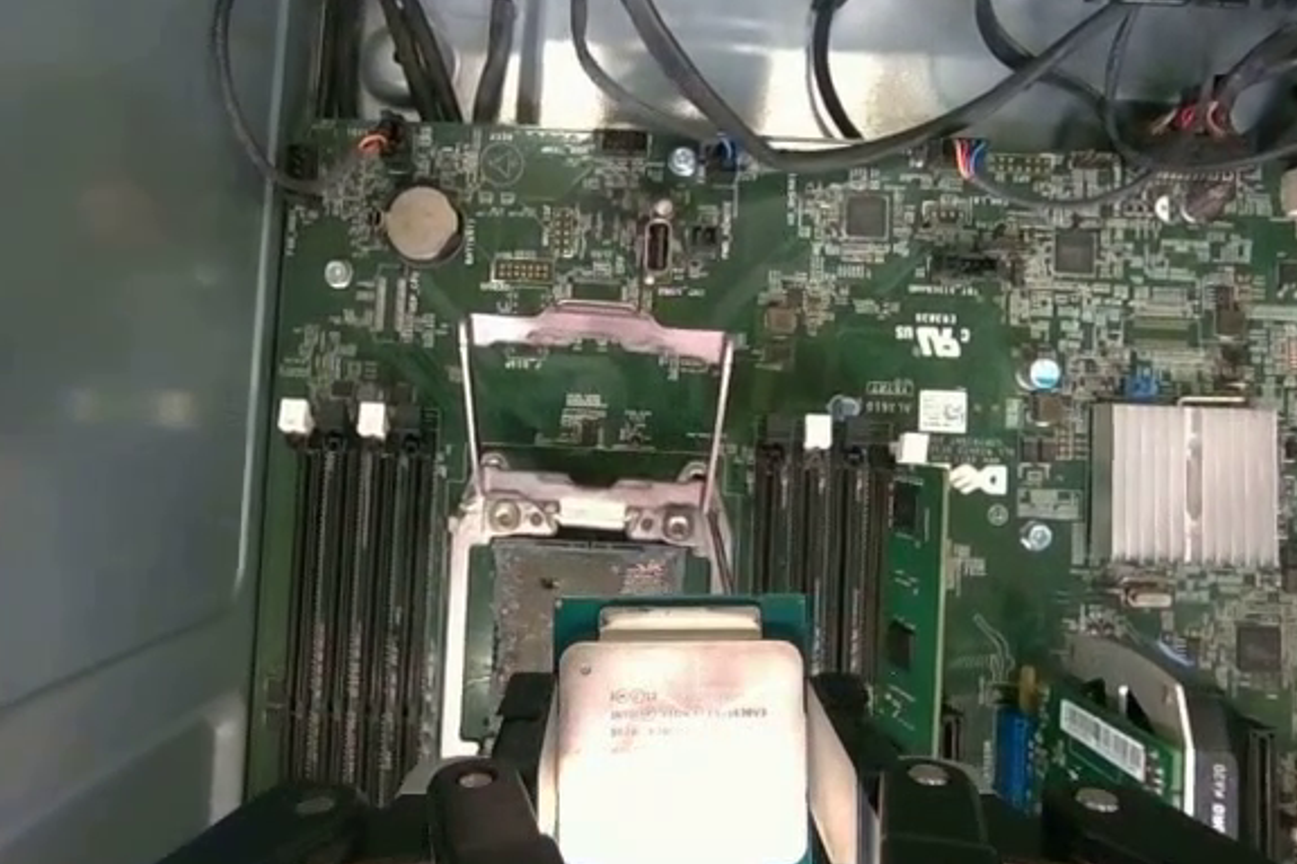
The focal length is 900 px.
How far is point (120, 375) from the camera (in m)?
0.180
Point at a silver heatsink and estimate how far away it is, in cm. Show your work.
Location: (1185, 474)
Endpoints: (1092, 486), (1277, 486)
Size in pixels = 1277 - 1092 = 185 px
Real size ~ 4.6 cm
Depth = focal length * real size / size in pixels = 900 * 4.6 / 185 = 22.4 cm
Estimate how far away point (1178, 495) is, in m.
0.230
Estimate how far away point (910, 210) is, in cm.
24.9
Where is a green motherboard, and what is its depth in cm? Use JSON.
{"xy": [934, 341], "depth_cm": 24.6}
